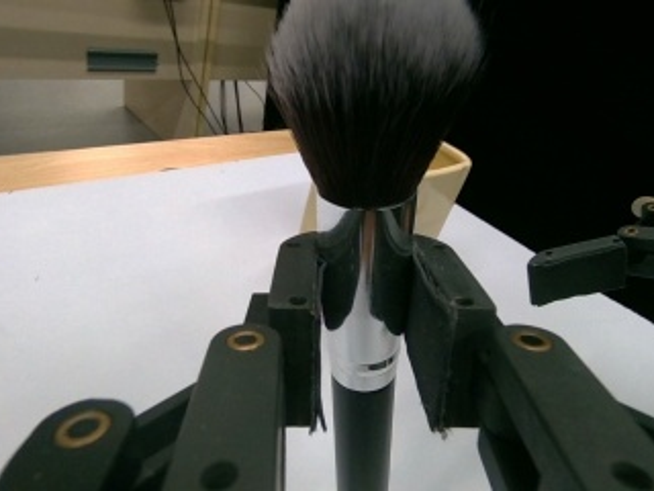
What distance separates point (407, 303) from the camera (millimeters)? 95 mm
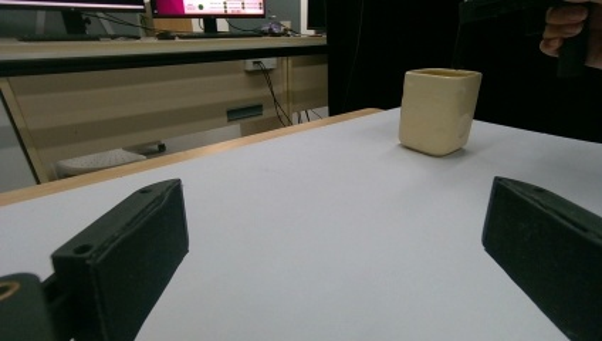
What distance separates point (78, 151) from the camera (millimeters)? 1211 mm
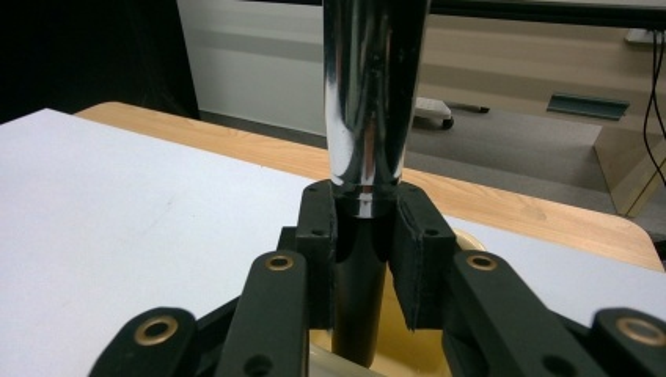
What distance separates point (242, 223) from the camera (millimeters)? 316 mm
